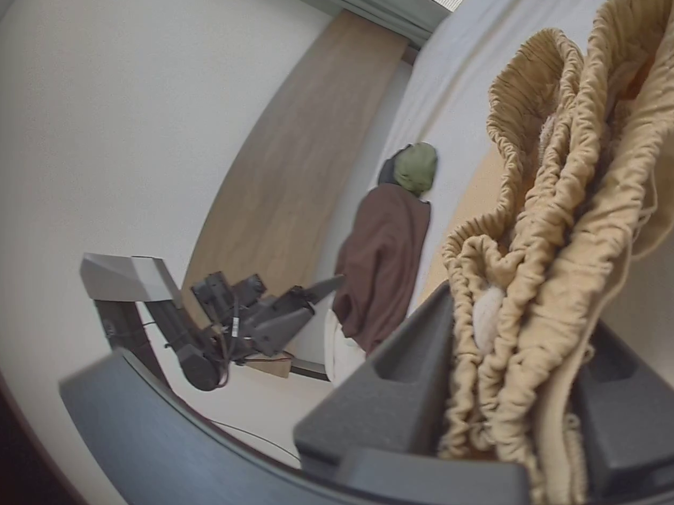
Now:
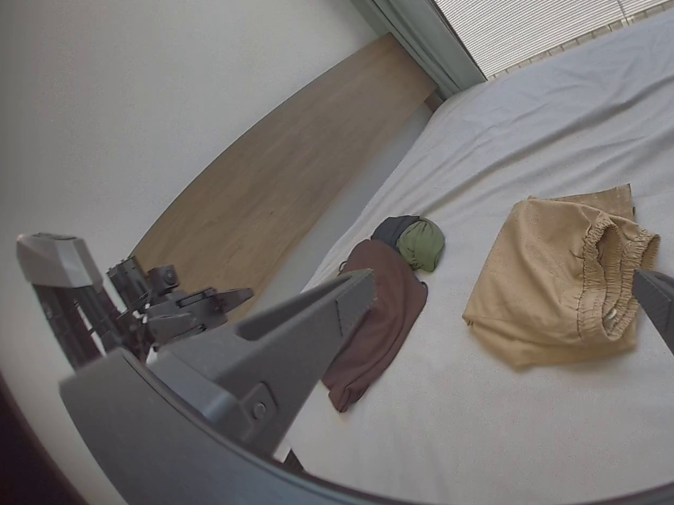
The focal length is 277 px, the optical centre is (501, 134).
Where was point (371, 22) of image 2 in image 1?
[322, 7]
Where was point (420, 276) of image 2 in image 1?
[423, 197]
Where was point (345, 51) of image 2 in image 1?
[307, 41]
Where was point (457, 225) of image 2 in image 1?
[445, 133]
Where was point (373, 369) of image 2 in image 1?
[396, 309]
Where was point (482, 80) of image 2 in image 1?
[448, 14]
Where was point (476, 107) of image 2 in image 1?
[445, 35]
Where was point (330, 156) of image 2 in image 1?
[326, 140]
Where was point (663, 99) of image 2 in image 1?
out of view
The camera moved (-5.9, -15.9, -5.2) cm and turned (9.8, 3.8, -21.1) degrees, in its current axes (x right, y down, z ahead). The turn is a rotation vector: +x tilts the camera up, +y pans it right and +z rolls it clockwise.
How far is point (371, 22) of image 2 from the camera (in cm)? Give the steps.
Match in image 1: (322, 7)
Lens distortion: too large to triangulate
Estimated depth: about 132.3 cm
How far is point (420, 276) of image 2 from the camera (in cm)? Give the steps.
Match in image 1: (423, 197)
Lens distortion: too large to triangulate
Estimated depth: about 52.1 cm
